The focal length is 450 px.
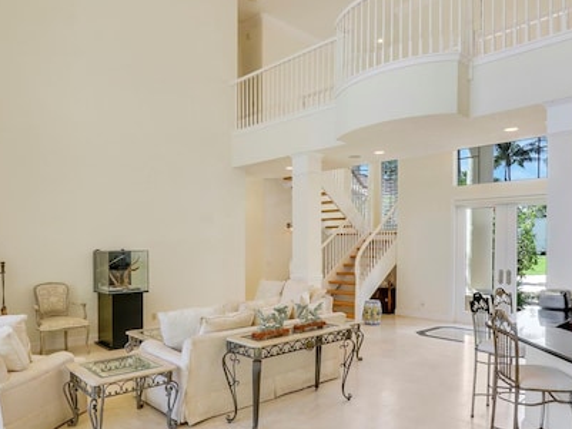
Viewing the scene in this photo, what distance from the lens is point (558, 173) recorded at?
4653 millimetres

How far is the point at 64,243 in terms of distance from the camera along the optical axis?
6243 mm

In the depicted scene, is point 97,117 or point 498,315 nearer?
point 498,315

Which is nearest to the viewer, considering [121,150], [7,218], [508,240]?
[7,218]

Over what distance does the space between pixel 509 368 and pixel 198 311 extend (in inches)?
104

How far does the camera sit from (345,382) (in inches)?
195

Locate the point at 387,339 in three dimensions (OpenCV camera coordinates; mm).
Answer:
(1624, 2032, 7216)

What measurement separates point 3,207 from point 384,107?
494 centimetres

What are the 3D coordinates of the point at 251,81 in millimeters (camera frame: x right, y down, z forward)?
(-674, -2545, 8870)

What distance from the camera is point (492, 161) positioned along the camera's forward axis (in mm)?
8575

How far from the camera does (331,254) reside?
1027cm

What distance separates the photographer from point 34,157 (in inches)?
237

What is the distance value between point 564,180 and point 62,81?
637 centimetres

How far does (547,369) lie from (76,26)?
7.05 metres

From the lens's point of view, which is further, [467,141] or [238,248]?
[238,248]

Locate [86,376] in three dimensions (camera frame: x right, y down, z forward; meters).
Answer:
(-1.55, 1.26, 3.36)

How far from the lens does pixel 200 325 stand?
159 inches

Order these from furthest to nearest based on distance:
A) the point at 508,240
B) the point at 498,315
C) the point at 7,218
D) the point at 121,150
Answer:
1. the point at 508,240
2. the point at 121,150
3. the point at 7,218
4. the point at 498,315

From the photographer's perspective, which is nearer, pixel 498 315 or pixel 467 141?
pixel 498 315

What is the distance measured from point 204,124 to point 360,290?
14.2ft

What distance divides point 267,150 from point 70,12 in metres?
3.56

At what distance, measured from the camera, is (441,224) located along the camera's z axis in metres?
9.11

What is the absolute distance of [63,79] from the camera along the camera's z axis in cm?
640
